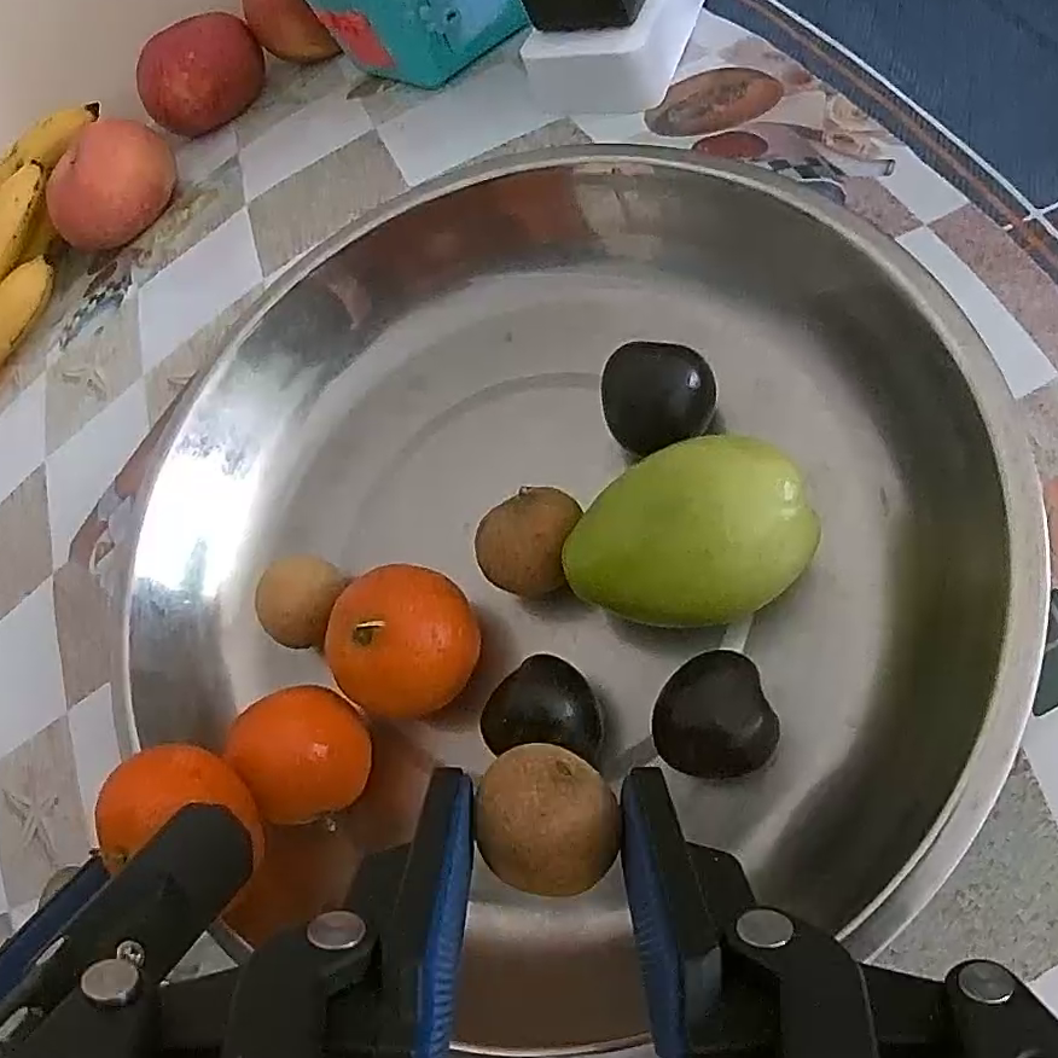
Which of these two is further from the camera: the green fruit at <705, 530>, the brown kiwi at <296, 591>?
The brown kiwi is the more distant one.

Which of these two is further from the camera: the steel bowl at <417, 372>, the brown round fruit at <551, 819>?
The steel bowl is the more distant one.

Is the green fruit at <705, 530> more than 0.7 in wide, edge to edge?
Yes

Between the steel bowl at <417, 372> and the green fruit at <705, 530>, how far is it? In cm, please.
Best guess: 12 cm.

